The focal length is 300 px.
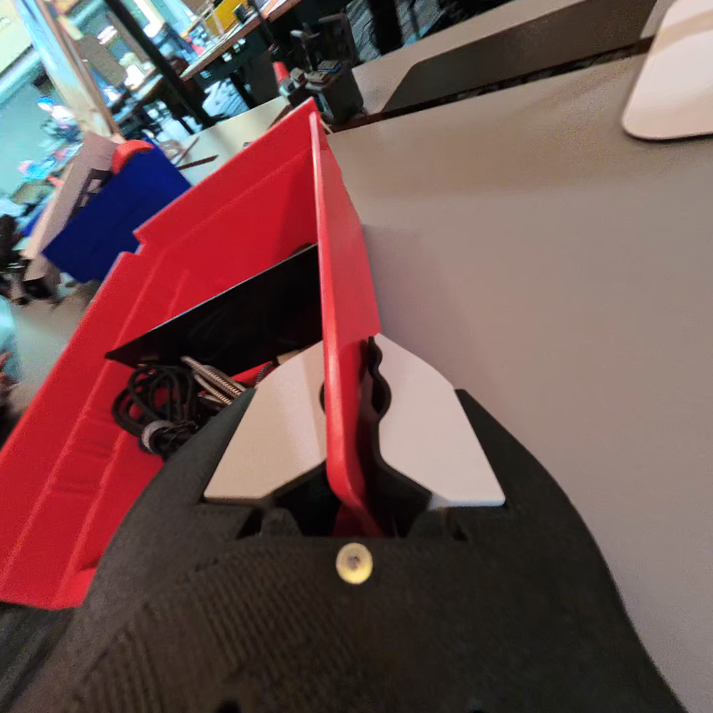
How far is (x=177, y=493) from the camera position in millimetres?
65

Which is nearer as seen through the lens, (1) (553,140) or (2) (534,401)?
(2) (534,401)

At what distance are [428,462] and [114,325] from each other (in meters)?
0.29

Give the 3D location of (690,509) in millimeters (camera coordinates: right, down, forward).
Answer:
(126, 58, 113)

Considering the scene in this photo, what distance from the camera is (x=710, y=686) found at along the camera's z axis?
94 mm

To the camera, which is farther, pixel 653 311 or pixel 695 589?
pixel 653 311

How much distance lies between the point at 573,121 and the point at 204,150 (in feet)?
2.80

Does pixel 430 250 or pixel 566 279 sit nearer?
pixel 566 279

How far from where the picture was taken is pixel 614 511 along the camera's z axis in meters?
0.12

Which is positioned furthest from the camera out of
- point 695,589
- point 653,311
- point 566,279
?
point 566,279

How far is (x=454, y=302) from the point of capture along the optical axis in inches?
8.09

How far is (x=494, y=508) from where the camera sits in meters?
0.06

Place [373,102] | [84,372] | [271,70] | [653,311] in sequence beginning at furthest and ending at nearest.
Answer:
[271,70] > [373,102] > [84,372] > [653,311]

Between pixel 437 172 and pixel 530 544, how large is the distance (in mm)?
306

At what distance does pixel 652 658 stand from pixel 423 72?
54.7 cm

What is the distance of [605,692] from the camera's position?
3.8cm

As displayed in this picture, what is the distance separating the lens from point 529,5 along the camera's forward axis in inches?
13.05

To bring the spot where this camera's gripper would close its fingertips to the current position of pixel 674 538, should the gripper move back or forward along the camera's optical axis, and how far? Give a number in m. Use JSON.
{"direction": "back", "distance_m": 0.034}

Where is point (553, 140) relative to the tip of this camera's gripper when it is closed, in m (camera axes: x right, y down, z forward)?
(0.151, -0.158, 0.083)

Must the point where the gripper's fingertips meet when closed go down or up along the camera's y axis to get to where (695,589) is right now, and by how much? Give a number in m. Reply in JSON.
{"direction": "down", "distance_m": 0.088}

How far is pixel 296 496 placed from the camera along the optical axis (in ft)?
0.22

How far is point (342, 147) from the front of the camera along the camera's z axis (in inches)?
15.67

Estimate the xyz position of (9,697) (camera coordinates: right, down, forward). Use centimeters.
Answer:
(-140.7, 138.2, 121.2)

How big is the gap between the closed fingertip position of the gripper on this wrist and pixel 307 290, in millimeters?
73

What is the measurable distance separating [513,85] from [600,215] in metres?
0.21

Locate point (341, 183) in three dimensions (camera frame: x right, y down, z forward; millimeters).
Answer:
(-11, -127, 219)

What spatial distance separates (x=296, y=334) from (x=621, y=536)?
0.21m
